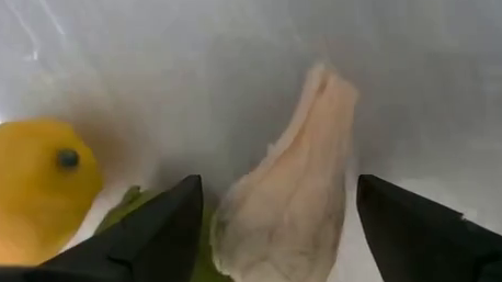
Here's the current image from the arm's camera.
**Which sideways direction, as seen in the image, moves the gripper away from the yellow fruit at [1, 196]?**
Right.

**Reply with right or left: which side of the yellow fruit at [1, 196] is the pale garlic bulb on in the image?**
Right.

